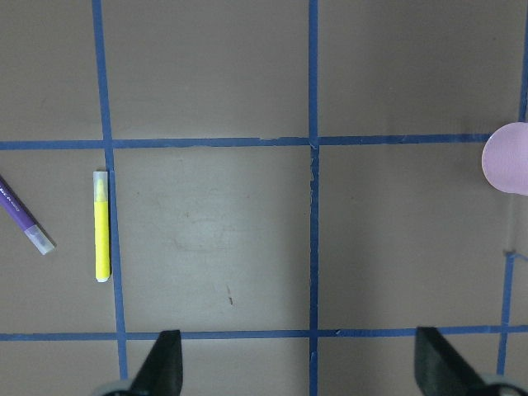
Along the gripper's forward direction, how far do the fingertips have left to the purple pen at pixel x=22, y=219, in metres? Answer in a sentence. Looking down the gripper's axis, the fingertips are behind the purple pen at pixel x=22, y=219 by 0.292 m.
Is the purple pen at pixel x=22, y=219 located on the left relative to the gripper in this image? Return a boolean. true
